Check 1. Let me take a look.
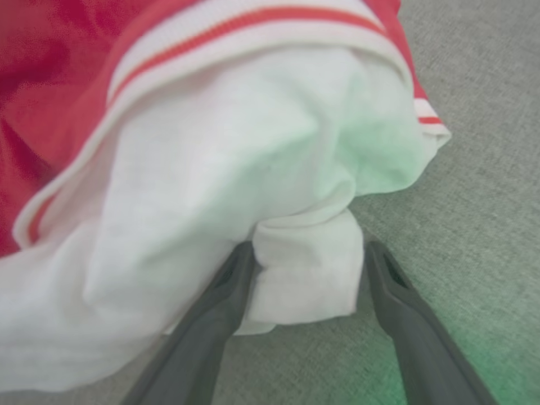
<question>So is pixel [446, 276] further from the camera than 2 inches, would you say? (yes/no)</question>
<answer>Yes</answer>
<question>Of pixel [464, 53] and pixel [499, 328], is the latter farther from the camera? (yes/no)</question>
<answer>No</answer>
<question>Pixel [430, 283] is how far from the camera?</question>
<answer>3.4 inches</answer>
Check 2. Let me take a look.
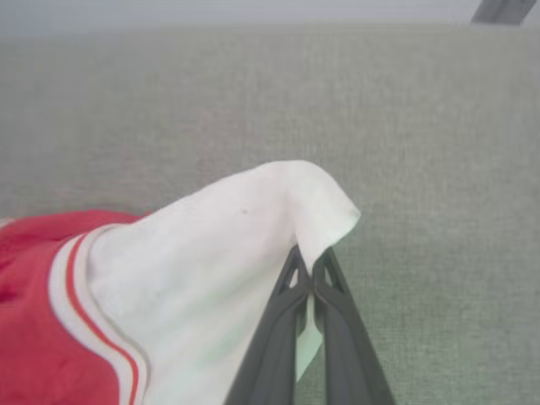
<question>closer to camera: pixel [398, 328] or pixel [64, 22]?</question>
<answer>Pixel [398, 328]</answer>
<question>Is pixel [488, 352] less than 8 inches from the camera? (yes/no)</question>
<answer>Yes</answer>
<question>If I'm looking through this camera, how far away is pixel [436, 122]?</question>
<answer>7.2 inches</answer>
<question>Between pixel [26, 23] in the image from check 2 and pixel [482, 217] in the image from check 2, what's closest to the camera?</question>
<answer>Pixel [482, 217] in the image from check 2</answer>
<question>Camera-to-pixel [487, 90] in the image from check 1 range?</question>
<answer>4.1 inches</answer>
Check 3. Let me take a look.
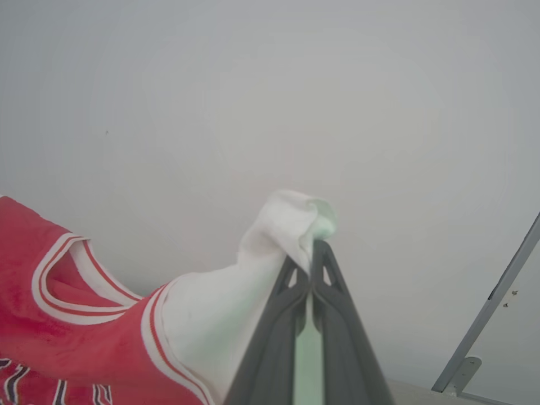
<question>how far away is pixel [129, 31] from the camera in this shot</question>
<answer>19.2 inches</answer>
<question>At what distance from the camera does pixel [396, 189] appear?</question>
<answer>17.7 inches</answer>
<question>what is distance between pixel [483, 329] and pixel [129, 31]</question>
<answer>35.3 inches</answer>
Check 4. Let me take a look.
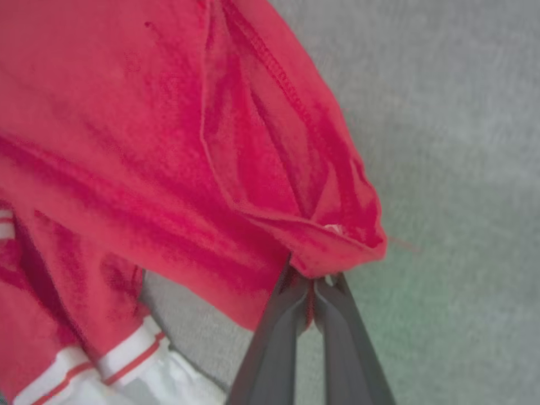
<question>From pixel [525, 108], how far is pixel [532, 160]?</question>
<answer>0.9 inches</answer>
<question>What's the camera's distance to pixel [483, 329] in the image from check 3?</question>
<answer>21.6 inches</answer>
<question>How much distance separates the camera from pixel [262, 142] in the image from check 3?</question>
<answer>19.2 inches</answer>
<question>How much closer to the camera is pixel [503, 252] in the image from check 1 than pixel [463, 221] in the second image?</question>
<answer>2.9 inches</answer>
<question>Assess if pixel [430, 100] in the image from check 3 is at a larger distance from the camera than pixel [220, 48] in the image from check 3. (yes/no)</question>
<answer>No</answer>
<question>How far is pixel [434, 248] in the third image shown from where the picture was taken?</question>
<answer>18.5 inches</answer>
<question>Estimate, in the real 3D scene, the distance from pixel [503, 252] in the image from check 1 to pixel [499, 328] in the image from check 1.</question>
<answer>1.0 inches</answer>
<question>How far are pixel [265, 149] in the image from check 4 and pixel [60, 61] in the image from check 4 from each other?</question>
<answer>4.1 inches</answer>
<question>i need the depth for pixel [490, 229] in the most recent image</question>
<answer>4.4 inches</answer>
